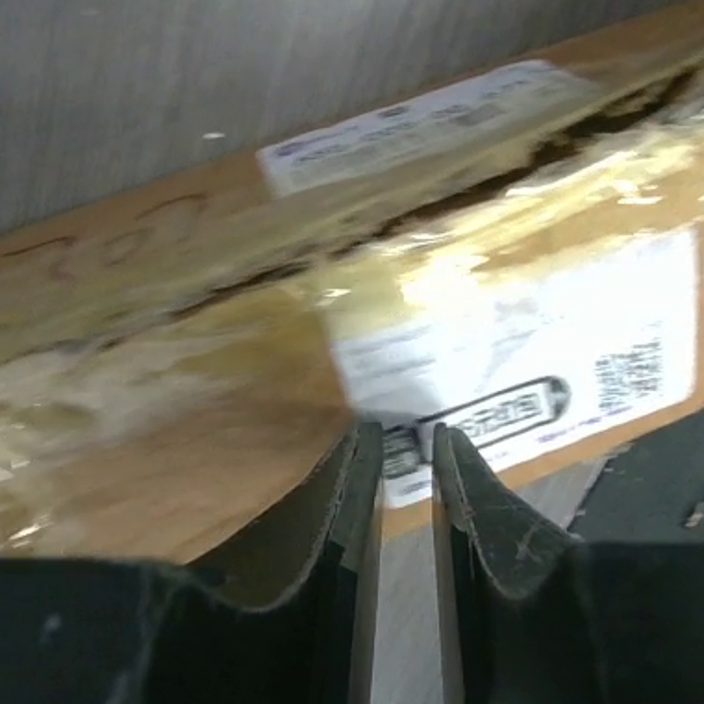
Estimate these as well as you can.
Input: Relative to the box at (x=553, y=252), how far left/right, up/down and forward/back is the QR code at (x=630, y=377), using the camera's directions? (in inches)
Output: 0.8 to the right, 1.0 down, 0.8 forward
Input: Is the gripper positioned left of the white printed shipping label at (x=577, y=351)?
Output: Yes.
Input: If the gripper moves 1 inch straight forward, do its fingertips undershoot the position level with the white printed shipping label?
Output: No.
